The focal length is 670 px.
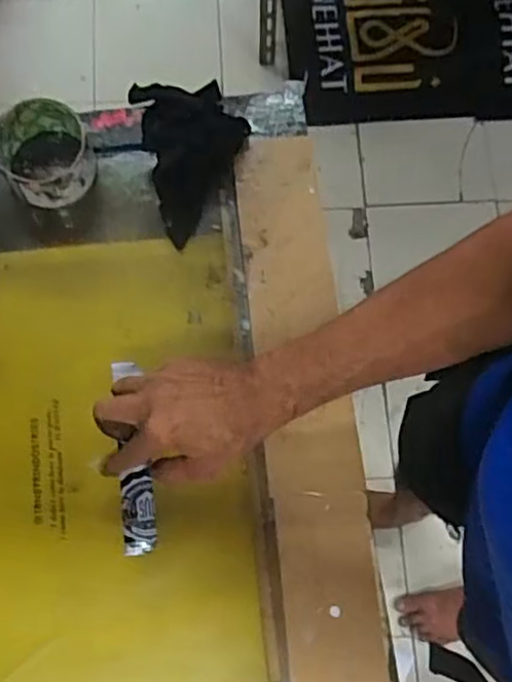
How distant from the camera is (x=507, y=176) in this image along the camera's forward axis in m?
1.498

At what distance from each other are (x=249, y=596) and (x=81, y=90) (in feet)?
4.365

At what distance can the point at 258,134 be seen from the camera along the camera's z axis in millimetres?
634

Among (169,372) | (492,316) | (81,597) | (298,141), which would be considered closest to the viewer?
(492,316)

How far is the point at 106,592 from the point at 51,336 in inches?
9.09

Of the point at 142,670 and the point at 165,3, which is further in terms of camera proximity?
the point at 165,3

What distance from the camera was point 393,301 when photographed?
0.464 m

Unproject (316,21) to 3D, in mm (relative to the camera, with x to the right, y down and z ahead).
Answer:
(132, -719, 1578)

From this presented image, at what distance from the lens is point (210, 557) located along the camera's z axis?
57.2 centimetres

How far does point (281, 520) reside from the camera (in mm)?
538

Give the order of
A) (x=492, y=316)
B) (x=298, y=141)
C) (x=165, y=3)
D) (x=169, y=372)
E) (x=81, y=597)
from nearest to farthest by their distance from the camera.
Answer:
1. (x=492, y=316)
2. (x=169, y=372)
3. (x=81, y=597)
4. (x=298, y=141)
5. (x=165, y=3)

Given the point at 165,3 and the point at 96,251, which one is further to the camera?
the point at 165,3

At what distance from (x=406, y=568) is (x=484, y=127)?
0.968 m

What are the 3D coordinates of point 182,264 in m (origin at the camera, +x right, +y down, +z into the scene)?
(-0.070, -0.069, 0.631)

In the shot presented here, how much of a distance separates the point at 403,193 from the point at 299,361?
111.2 cm

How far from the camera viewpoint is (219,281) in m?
0.599

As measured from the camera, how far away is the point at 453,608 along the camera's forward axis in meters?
1.225

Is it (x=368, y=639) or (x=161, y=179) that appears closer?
(x=368, y=639)

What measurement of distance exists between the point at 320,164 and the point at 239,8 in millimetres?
443

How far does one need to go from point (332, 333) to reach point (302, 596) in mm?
214

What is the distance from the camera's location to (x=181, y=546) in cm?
57.1

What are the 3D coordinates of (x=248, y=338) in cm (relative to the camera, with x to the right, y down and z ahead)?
(-0.8, 0.0, 57.8)

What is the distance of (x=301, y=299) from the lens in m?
0.587
